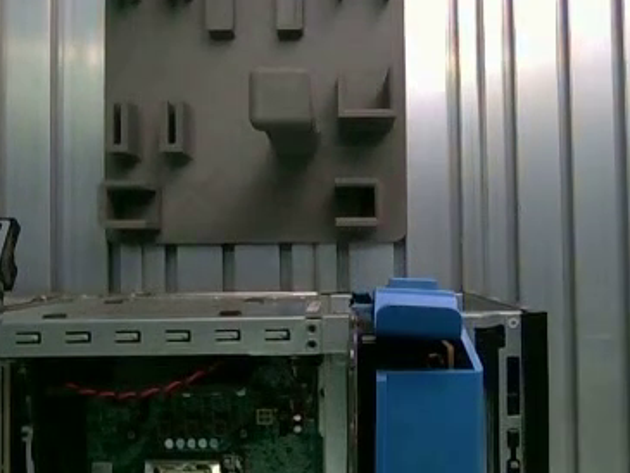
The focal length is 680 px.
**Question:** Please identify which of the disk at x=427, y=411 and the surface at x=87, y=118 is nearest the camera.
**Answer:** disk at x=427, y=411

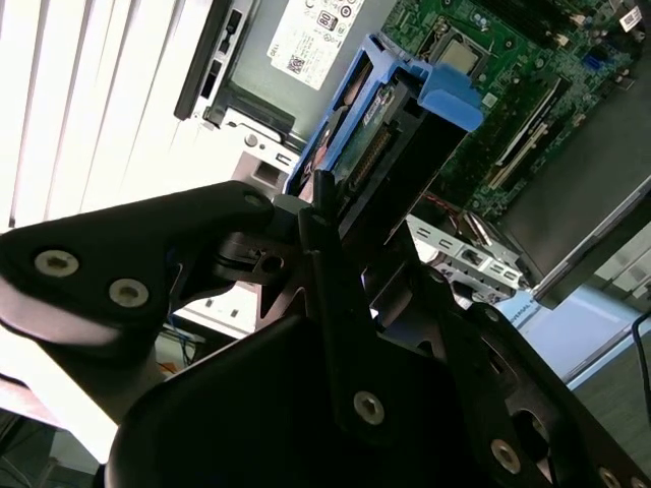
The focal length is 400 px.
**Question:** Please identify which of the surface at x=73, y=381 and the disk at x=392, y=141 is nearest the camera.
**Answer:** surface at x=73, y=381

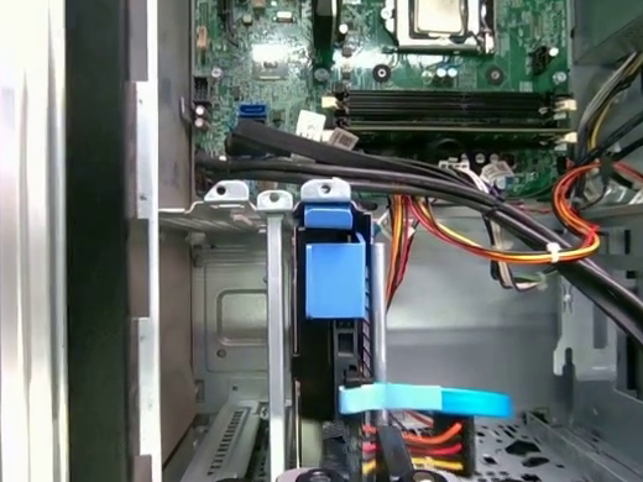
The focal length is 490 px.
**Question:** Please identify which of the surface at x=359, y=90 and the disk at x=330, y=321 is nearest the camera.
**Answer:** disk at x=330, y=321

